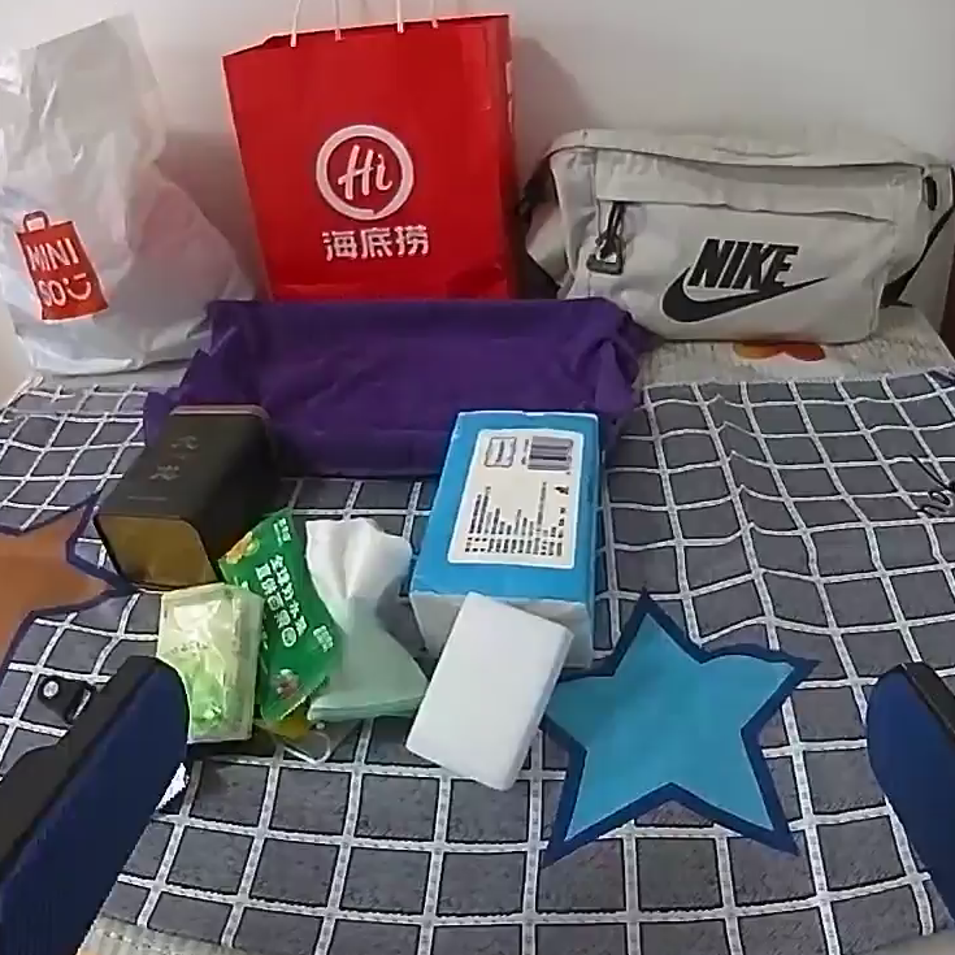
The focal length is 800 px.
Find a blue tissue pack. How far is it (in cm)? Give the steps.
Position in the image: (513, 513)
Edges: (428, 522), (598, 539)
Apparent size = √((598 - 428)² + (539 - 522)²) = 171 px
Physical size ≈ 9.2 cm
Distance from the camera = focal length · physical size / apparent size = 800 · 9.2 / 171 = 43.0 cm
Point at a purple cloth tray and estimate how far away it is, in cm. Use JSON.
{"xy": [422, 370], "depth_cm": 65.8}
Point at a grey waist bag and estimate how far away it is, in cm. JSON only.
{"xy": [747, 241], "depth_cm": 63.9}
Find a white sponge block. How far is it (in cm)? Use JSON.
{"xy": [490, 689], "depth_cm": 34.1}
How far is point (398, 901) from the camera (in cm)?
30.0
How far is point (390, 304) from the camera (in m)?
0.698
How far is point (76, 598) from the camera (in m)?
0.457
